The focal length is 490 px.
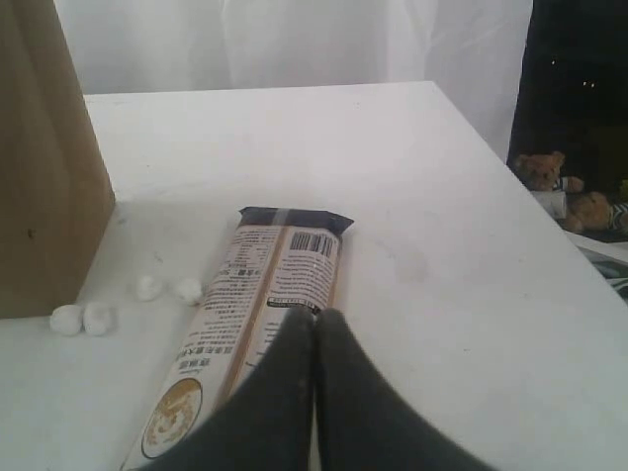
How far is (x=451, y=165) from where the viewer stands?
52.5cm

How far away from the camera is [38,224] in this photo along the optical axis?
1.039ft

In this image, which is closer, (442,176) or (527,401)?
(527,401)

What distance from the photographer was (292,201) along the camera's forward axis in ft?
1.542

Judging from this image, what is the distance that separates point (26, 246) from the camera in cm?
31.5

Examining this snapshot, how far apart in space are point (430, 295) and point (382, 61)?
48.9 cm

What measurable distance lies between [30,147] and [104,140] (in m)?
0.293

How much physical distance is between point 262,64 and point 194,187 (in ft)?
1.077

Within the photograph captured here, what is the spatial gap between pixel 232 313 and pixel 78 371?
0.336ft

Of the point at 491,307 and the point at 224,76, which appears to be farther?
the point at 224,76

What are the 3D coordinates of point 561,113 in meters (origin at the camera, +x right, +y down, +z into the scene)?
(0.852, -0.422, 1.681)

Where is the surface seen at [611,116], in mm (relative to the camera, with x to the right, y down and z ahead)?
(1031, -414, 1693)

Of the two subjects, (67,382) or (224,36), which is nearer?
(67,382)

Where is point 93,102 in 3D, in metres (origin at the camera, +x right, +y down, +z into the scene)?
(-0.306, -0.185, 0.674)

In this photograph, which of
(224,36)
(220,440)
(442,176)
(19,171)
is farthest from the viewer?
(224,36)

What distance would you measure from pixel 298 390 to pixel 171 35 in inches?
28.77

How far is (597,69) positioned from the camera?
160.6 cm

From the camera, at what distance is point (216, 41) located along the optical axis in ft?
2.341

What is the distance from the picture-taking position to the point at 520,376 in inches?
12.13

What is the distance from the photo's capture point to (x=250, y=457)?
0.062 metres

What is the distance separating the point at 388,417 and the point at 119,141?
57.6cm

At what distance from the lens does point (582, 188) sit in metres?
1.525

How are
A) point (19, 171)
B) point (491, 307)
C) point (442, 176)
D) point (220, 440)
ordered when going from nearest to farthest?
point (220, 440) → point (19, 171) → point (491, 307) → point (442, 176)
